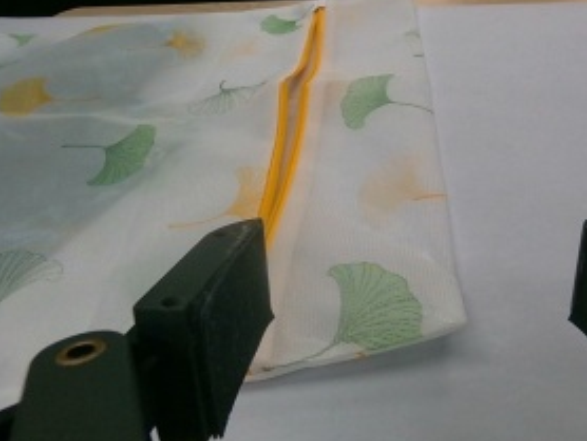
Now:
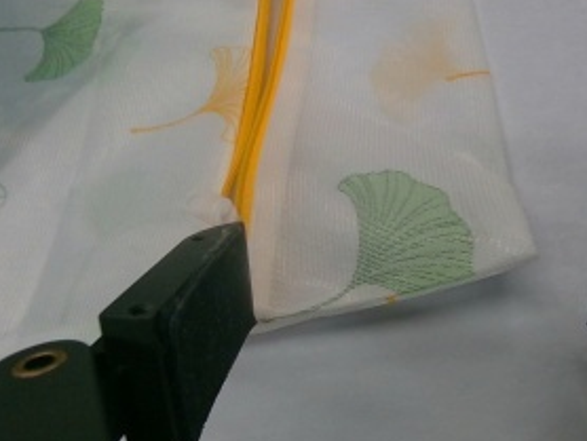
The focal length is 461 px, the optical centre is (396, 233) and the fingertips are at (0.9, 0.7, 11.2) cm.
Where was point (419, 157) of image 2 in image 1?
[389, 254]
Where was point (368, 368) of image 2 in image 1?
[343, 408]
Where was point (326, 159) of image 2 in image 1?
[320, 253]
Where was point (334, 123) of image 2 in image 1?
[328, 227]
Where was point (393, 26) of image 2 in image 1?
[377, 158]
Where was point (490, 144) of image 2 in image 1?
[442, 247]
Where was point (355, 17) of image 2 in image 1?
[349, 151]
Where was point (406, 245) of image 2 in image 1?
[374, 314]
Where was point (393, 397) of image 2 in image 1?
[362, 431]
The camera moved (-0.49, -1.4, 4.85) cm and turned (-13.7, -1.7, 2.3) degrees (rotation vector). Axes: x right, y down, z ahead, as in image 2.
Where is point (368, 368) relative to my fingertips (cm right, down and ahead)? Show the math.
Match in image 1: (343, 408)
Lens distortion: small
Corrected for the turn = (343, 408) rotated by (13.7, 1.7, -2.3) degrees = (364, 292)
Shift in y = 292 - 368 = -76 px
Pixels from centre = 292 - 233 = 59 px
Depth = (focal length × move down - pixels from centre × move ahead) / shift = (461 × (-1.4) - 59 × 4.85) / (-76) = (-645.4 - 286.15) / (-76) = -931.55 / (-76) = 12.3 cm
Right of the camera = (x - centre x) × depth / focal length = (368 - 396) × 12.3 / 461 = -0.7 cm
Down from the camera = (y - centre y) × depth / focal length = (368 - 233) × 12.3 / 461 = 3.6 cm
From the fingertips = (right, down, depth) - fingertips = (-0.7, 3.6, 12.3) - (0.9, 0.7, 11.2) = (-1.6, 2.9, 1.1) cm
Between the fingers? no
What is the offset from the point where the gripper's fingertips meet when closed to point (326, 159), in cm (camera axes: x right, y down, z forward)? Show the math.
Match in image 1: (320, 253)
Lens distortion: small
Corrected for the turn = (320, 253) rotated by (13.7, 1.7, -2.3) degrees = (331, 145)
Shift in y = 145 - 159 = -14 px
Pixels from centre = 145 - 233 = -88 px
Depth = (focal length × move down - pixels from centre × move ahead) / shift = (461 × (-1.4) - (-88) × 4.85) / (-14) = (-645.4 - (-426.8)) / (-14) = -218.6 / (-14) = 15.6 cm
Right of the camera = (x - centre x) × depth / focal length = (326 - 396) × 15.6 / 461 = -2.4 cm
Down from the camera = (y - centre y) × depth / focal length = (159 - 233) × 15.6 / 461 = -2.5 cm
From the fingertips = (right, down, depth) - fingertips = (-2.4, -2.5, 15.6) - (0.9, 0.7, 11.2) = (-3.3, -3.2, 4.4) cm
Between the fingers? no
